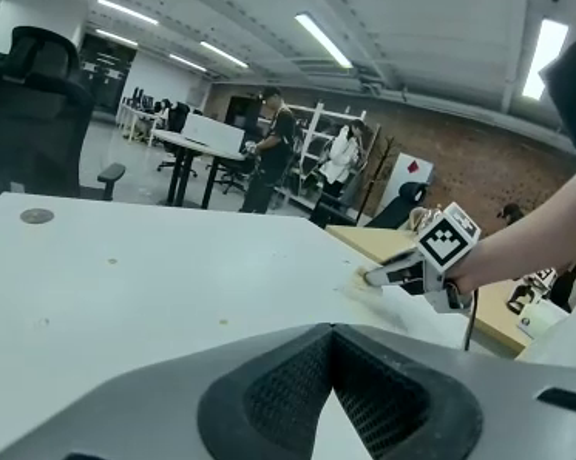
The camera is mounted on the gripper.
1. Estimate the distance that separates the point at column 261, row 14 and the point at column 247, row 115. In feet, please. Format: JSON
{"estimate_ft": 5.8}
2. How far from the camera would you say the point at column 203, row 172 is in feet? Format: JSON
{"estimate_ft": 14.3}
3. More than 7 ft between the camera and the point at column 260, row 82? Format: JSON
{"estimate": true}
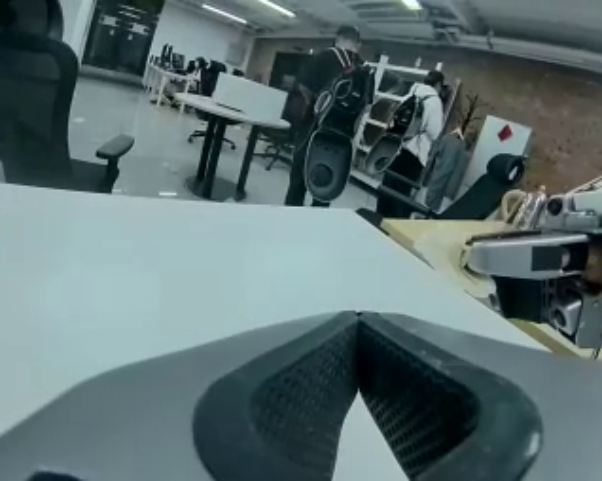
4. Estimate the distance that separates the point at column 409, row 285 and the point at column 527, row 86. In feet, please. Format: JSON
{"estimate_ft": 12.8}
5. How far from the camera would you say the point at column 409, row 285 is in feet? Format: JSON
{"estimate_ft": 1.5}
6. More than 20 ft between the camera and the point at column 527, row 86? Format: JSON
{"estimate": false}
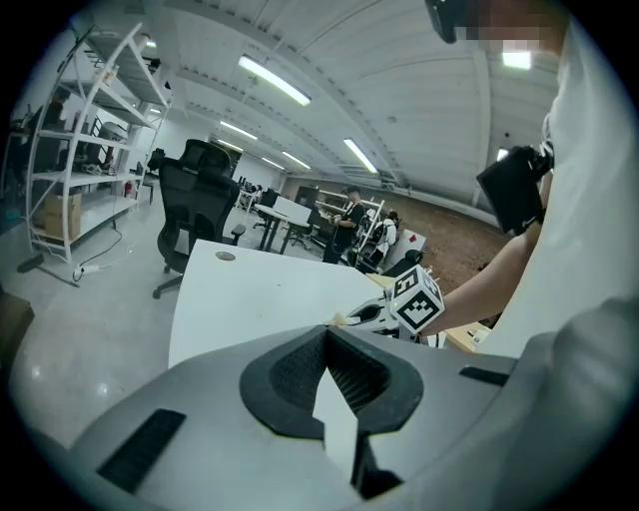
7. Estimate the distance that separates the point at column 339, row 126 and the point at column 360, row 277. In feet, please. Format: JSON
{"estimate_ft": 11.1}
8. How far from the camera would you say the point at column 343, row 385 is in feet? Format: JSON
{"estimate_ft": 0.3}
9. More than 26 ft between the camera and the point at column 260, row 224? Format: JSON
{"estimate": false}
